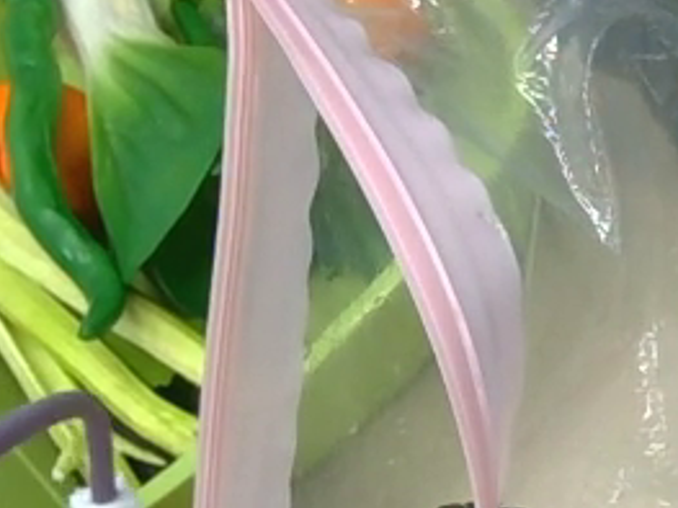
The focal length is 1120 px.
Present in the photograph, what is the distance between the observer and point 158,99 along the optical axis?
0.465 meters

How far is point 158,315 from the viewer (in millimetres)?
440

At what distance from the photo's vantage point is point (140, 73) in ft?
1.599

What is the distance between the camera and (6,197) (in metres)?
0.508

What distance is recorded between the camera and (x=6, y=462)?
18.64 inches

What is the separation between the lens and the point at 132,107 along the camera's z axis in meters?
0.474
